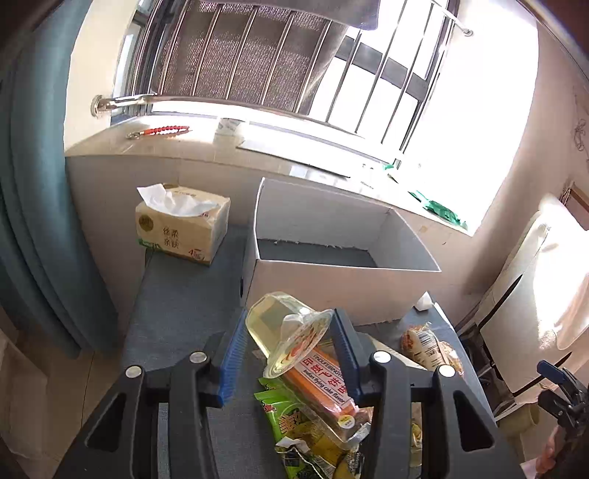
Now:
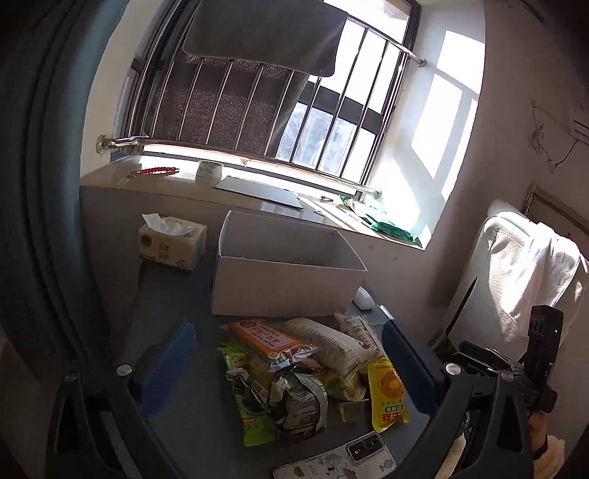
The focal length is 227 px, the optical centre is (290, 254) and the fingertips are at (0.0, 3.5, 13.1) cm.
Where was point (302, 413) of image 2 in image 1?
out of view
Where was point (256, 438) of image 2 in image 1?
out of view
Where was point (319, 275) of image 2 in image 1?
[383, 280]
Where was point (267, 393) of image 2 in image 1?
[334, 469]
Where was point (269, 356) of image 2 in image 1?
[341, 424]
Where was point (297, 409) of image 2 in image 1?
out of view
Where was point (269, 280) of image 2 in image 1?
[323, 287]
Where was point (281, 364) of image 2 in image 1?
[358, 434]
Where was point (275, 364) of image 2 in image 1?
[350, 436]
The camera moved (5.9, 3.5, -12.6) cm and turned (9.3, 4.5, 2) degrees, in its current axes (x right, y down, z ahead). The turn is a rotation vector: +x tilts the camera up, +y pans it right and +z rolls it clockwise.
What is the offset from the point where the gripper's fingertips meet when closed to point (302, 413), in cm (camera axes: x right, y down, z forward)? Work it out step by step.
Same point in image 1: out of view, so can't triangulate
Depth ~ 18.9 cm
Right of the camera ~ 1.2 cm
Down from the camera ~ 16.1 cm
Offset = (right, down, depth) - fingertips = (1.2, 16.1, 18.9) - (0.0, 3.5, 13.1) = (1.2, 12.6, 5.8) cm
Is that point where the fingertips would close? no
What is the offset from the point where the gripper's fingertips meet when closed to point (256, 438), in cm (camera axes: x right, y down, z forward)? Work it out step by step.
Same point in image 1: out of view, so can't triangulate
Depth ~ 18.8 cm
Right of the camera ~ -3.7 cm
Down from the camera ~ 20.4 cm
Offset = (right, down, depth) - fingertips = (-3.7, 20.4, 18.8) - (0.0, 3.5, 13.1) = (-3.7, 16.9, 5.7) cm
Is that point where the fingertips would close? no
